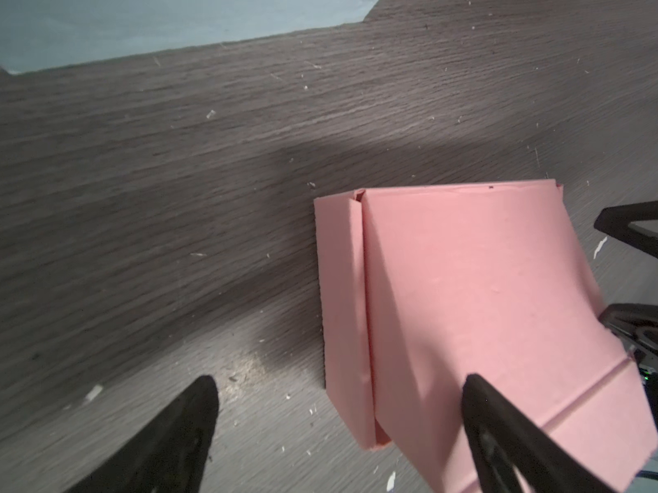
What distance is the box at (465, 299) from the camera at in centimeters? Answer: 11.0
What distance is the surface at (67, 286) from the camera at in centimeters? Answer: 10.5
What distance is the surface at (432, 381) from the camera at in centimeters? Answer: 9.5
